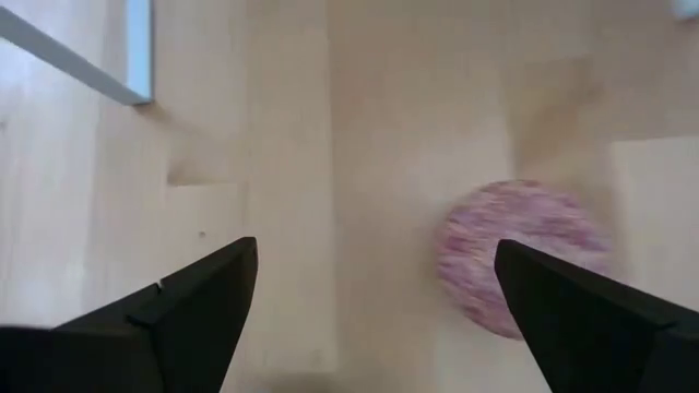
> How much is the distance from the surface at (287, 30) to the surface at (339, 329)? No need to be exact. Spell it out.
one hundred sixty-nine millimetres
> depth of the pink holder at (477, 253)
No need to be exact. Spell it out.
one hundred forty-five millimetres
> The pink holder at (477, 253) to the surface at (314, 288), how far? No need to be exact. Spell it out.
eighty-three millimetres
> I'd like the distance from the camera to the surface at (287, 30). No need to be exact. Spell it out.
two hundred seven millimetres
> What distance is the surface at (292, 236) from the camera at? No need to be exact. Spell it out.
one hundred eighty-eight millimetres
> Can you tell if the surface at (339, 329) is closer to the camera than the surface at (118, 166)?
yes
